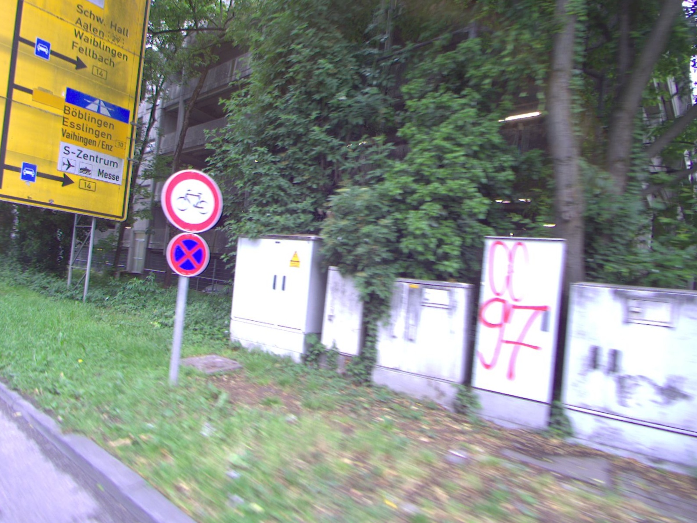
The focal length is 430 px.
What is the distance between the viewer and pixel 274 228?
21.8 ft

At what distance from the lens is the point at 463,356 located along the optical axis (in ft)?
16.2

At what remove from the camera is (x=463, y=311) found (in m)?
4.91

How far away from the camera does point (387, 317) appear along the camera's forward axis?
538 centimetres

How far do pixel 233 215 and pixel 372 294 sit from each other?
3.74 meters

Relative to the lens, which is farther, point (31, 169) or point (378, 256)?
point (31, 169)

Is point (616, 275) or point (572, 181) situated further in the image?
point (616, 275)

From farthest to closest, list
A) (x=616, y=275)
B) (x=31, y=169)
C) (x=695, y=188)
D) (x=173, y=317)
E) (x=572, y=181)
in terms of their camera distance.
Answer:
(x=31, y=169)
(x=173, y=317)
(x=695, y=188)
(x=616, y=275)
(x=572, y=181)

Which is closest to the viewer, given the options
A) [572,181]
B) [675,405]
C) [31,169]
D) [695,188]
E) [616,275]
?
[675,405]

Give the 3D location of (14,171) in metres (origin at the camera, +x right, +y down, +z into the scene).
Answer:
(-6.94, -1.79, 8.82)

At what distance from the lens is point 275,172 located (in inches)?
267

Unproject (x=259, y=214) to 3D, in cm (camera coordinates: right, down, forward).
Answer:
(-143, -73, 693)

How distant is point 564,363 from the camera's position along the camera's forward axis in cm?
517

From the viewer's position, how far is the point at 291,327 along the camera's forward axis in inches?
245

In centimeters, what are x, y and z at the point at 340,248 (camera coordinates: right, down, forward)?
(-11, -17, 563)

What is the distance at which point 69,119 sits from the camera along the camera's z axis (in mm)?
9597

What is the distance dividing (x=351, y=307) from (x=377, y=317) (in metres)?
0.41

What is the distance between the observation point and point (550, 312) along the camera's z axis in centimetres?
448

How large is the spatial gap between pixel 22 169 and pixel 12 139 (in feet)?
1.93

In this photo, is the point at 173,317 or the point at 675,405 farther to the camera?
the point at 173,317

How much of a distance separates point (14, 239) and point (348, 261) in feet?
46.7

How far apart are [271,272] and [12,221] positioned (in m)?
14.9

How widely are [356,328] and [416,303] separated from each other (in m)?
0.89
